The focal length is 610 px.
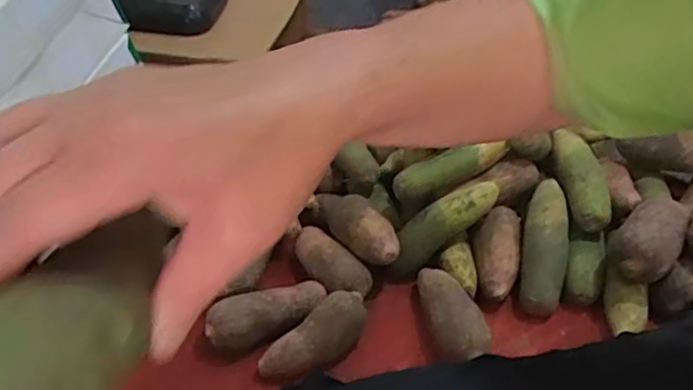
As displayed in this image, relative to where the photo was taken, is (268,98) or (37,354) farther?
(268,98)

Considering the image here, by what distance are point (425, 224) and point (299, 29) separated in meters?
0.642

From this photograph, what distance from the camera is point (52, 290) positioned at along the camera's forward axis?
7.35 inches

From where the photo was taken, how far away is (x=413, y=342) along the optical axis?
858mm

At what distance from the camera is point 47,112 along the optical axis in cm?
20.7

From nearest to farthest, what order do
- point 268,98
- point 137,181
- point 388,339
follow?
point 137,181
point 268,98
point 388,339

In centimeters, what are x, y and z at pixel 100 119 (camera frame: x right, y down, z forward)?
(-7.6, -2.3, 18.8)

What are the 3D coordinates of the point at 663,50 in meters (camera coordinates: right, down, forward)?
(0.144, -0.065, 0.275)

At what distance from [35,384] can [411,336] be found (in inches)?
28.84

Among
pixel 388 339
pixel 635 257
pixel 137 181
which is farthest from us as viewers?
pixel 388 339

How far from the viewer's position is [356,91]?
0.228 m

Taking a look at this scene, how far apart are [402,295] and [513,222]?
0.643 feet

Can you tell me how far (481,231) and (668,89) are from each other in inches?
23.71

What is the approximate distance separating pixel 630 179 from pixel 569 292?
0.801 ft

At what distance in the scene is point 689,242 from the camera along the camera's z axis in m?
0.798

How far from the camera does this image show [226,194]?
7.95 inches

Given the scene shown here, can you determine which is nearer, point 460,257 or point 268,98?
point 268,98

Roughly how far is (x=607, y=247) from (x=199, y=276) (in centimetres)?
79.1

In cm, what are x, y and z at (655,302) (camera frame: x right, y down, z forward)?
(41.6, 14.5, 81.7)

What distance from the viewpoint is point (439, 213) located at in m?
0.864

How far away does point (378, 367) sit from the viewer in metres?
0.832

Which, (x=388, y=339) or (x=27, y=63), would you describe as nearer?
(x=27, y=63)

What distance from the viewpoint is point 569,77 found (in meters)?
0.299
